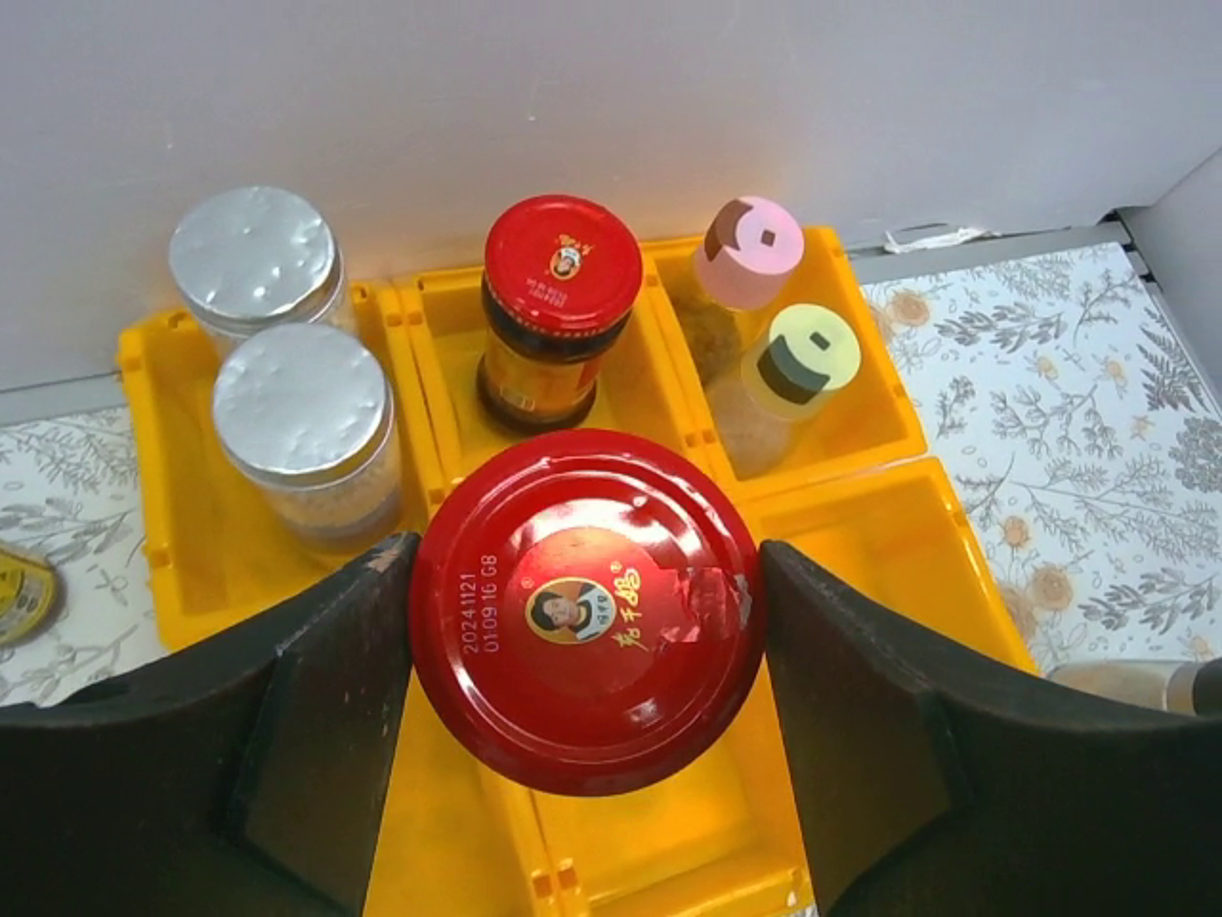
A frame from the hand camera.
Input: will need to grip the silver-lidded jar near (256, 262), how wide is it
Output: roughly 5.6 cm
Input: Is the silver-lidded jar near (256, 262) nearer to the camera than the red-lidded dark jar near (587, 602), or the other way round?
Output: the red-lidded dark jar
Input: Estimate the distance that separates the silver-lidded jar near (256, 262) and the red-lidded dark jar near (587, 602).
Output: roughly 20.4 cm
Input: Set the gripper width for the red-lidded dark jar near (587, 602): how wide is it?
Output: roughly 6.3 cm
